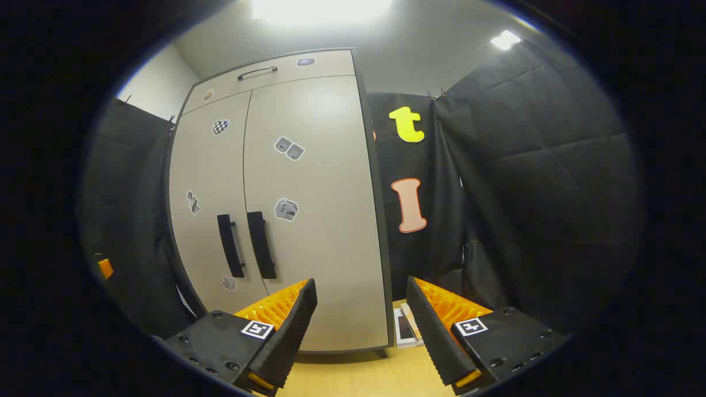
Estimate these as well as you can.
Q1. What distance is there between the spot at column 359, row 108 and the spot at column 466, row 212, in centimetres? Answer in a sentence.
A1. The Euclidean distance from the spot at column 359, row 108 to the spot at column 466, row 212 measures 89.9 cm.

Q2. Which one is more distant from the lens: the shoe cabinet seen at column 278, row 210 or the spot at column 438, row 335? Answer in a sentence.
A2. Depth comparison of the shoe cabinet seen at column 278, row 210 and the spot at column 438, row 335: the farther is the shoe cabinet seen at column 278, row 210.

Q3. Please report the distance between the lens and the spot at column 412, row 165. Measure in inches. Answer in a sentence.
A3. From where the picture was taken, the spot at column 412, row 165 is about 38.6 in away.

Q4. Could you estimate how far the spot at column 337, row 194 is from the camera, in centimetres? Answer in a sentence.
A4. From the lens, the spot at column 337, row 194 is about 33.2 cm away.

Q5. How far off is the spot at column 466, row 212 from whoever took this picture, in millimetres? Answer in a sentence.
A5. From where the picture was taken, the spot at column 466, row 212 is about 907 mm away.

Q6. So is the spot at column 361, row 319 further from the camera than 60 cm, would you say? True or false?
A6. false

